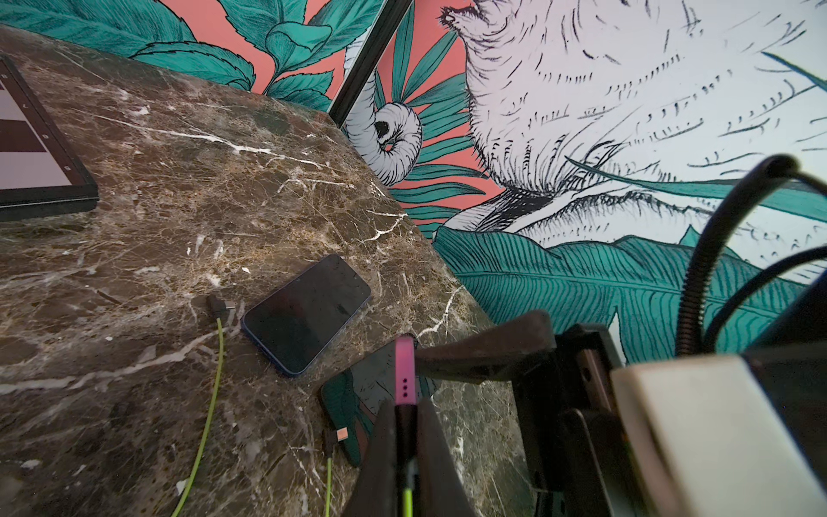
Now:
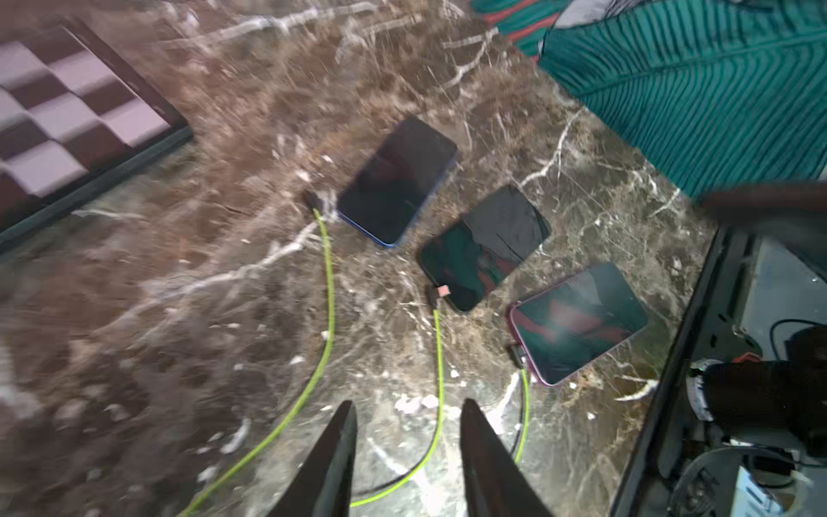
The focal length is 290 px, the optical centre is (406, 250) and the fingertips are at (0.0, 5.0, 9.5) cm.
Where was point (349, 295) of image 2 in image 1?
[231, 430]
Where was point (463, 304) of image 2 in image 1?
[355, 456]
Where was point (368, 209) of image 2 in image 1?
[278, 330]
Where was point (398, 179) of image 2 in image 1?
[314, 307]
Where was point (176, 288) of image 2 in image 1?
out of view
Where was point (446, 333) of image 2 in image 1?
[336, 491]
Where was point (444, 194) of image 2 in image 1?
[354, 330]
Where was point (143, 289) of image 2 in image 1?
out of view
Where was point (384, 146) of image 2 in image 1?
[306, 273]
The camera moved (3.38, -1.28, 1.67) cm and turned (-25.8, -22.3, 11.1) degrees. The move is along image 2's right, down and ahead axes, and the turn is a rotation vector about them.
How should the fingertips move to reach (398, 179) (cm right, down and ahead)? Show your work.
In image 1: (314, 307)
Lens distortion: small
Corrected for the turn = (314, 307) rotated by (25.8, 22.3, -11.1) degrees = (430, 179)
Parallax in x = 430 − 398 = 32 px
Pixels from centre = 430 − 406 = 24 px
Depth = (focal length × move right − pixels from centre × move ahead) / parallax = (290 × 3.38 − 24 × 1.67) / 32 = (980.2 − 40.08) / 32 = 940.12 / 32 = 29.4 cm
Right of the camera ≈ -0.9 cm
Down from the camera ≈ -6.7 cm
Offset = (right, down, depth) − fingertips = (-0.9, -6.7, 29.4) − (0.0, 5.0, 9.5) = (-0.9, -11.7, 19.9) cm
Between the fingers? no
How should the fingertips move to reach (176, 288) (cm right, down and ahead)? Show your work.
In image 1: out of view, so can't triangulate
Depth ≈ 22.4 cm
Right of the camera ≈ -17.7 cm
Down from the camera ≈ 2.7 cm
Offset = (right, down, depth) − fingertips = (-17.7, 2.7, 22.4) − (0.0, 5.0, 9.5) = (-17.7, -2.3, 12.9) cm
Between the fingers? no
